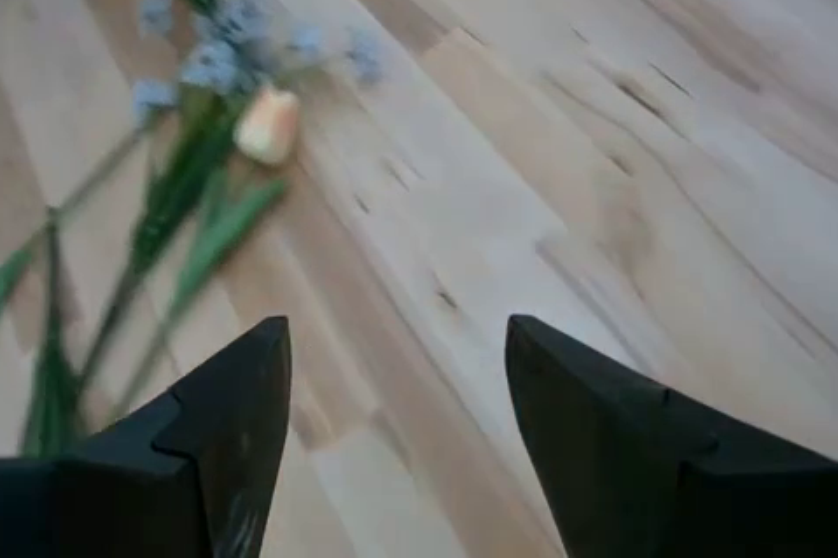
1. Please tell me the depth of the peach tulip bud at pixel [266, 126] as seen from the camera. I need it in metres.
Around 0.337 m.
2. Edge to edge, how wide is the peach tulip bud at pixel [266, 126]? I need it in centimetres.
Around 3.3 cm.
